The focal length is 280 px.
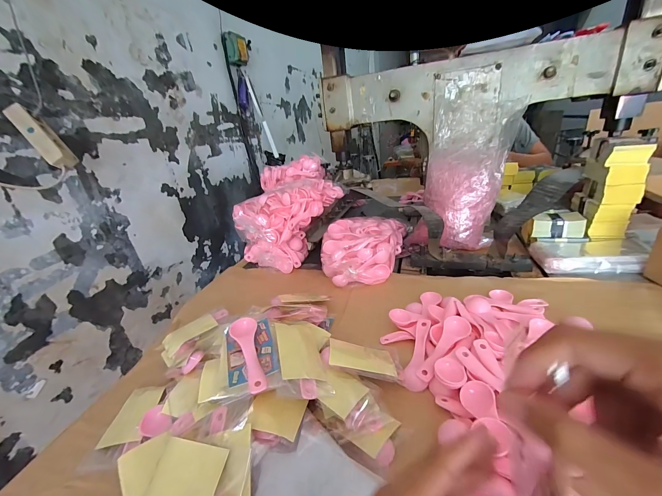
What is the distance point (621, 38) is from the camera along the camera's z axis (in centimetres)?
58.1

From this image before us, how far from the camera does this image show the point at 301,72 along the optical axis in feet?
6.396

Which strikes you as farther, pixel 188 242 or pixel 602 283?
pixel 188 242

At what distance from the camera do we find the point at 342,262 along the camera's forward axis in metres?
0.566

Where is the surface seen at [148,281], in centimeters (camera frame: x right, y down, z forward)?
(-64.2, 11.7, 99.9)

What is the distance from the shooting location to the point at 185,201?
1137 mm

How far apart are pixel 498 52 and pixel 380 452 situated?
0.834 metres

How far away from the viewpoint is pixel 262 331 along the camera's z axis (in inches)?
15.50

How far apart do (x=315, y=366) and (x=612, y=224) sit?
2.186 feet

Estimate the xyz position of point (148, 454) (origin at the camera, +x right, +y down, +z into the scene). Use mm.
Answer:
(-193, 219, 300)

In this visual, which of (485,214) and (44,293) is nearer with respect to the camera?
(485,214)

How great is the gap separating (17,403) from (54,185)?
54.5 cm

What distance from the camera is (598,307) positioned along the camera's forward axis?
1.506 ft

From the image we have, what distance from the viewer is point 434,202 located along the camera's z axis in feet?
2.285

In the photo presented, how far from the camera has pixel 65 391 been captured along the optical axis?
2.559 ft

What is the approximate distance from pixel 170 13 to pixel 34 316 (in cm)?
108.7

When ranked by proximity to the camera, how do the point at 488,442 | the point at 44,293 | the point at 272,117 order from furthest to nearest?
the point at 272,117
the point at 44,293
the point at 488,442

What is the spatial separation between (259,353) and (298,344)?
0.051 metres

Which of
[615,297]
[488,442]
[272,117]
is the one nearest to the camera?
[488,442]

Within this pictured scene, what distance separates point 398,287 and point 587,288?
0.328 meters

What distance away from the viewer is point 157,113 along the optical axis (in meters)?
1.001

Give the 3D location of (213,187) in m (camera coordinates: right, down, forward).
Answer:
(-0.527, -0.273, 1.270)

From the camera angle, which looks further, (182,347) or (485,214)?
(485,214)
